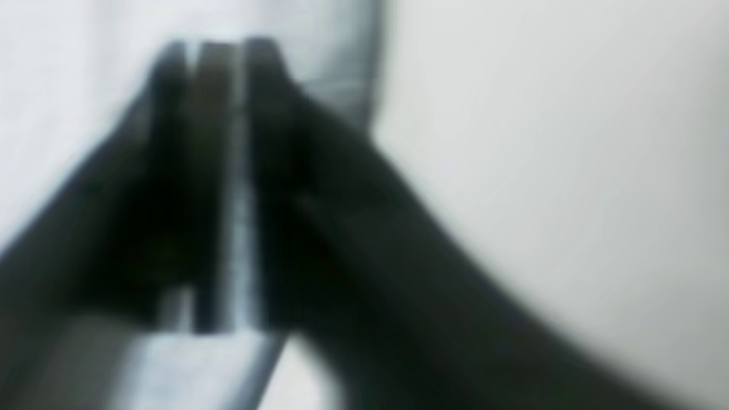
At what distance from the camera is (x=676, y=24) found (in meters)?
0.16

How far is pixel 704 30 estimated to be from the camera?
159 millimetres

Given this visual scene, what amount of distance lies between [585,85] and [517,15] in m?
0.02

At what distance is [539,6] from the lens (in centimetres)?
17.4

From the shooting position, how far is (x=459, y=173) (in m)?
0.18

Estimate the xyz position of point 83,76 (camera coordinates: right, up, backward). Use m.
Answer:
(-0.104, 0.048, -0.242)

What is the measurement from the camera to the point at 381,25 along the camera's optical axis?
0.19 metres

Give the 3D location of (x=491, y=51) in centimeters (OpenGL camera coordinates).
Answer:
(3.1, 3.9, -17.9)

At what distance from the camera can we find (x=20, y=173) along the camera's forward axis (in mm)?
254

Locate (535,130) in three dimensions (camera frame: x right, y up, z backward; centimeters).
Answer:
(3.9, 1.8, -17.4)

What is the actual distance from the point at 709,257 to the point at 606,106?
0.04 m

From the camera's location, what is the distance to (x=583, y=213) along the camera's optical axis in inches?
6.61

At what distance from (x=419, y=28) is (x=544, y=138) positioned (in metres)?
0.04

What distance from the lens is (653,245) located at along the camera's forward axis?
0.532 ft

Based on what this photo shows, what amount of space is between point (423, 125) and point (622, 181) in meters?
0.05

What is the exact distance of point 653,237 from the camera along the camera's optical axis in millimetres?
162
